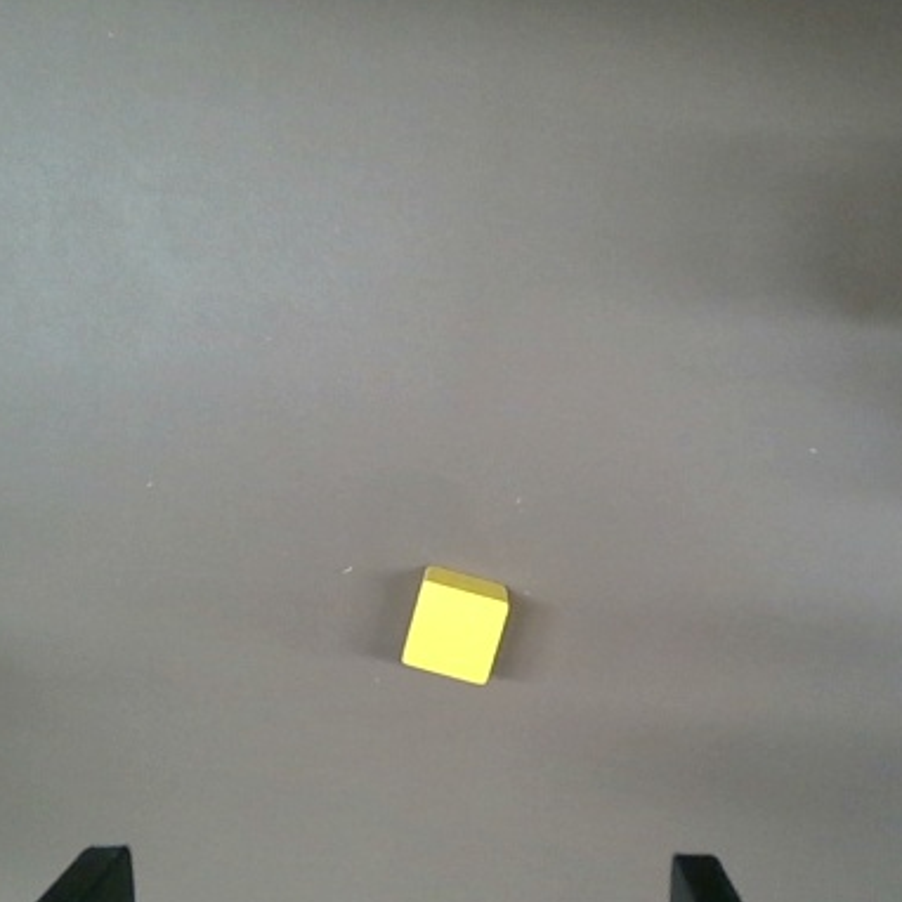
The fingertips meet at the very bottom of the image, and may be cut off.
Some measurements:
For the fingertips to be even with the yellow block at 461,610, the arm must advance 34.6 cm.
